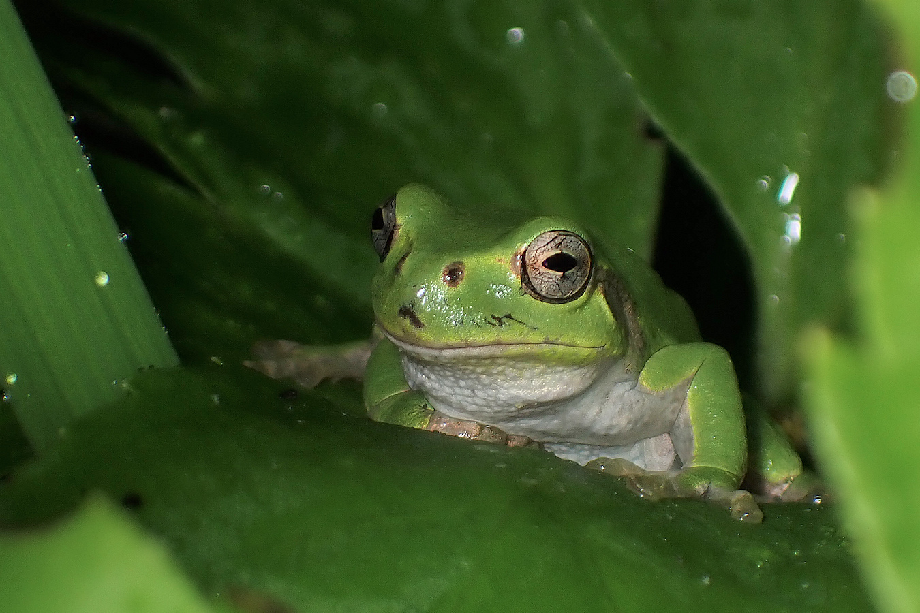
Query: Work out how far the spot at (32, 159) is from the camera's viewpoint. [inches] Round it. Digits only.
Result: 2
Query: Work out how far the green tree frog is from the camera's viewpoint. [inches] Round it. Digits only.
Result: 3
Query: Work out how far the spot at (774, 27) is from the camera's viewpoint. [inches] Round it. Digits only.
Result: 3
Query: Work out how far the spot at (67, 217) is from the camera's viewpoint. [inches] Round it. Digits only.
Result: 2
